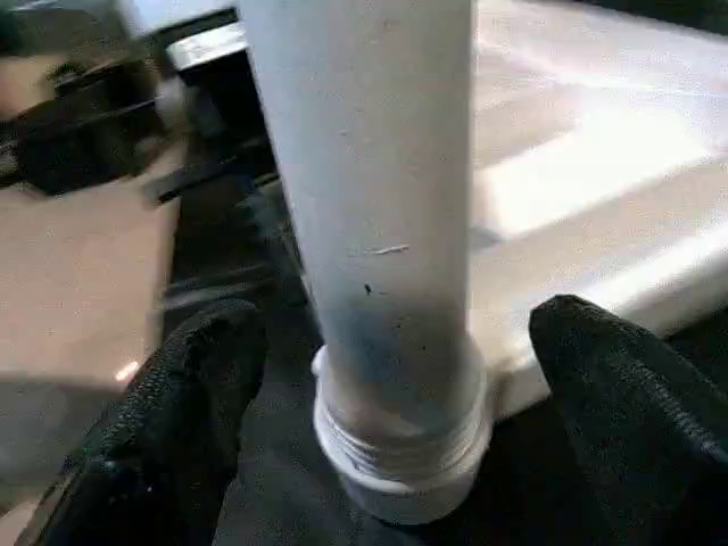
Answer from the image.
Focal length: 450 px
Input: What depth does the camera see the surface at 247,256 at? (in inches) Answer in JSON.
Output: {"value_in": 12}
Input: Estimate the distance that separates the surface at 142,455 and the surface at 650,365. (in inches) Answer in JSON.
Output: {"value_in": 3}
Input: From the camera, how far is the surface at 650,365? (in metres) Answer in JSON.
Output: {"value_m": 0.06}
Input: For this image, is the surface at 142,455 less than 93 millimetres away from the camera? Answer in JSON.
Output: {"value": true}
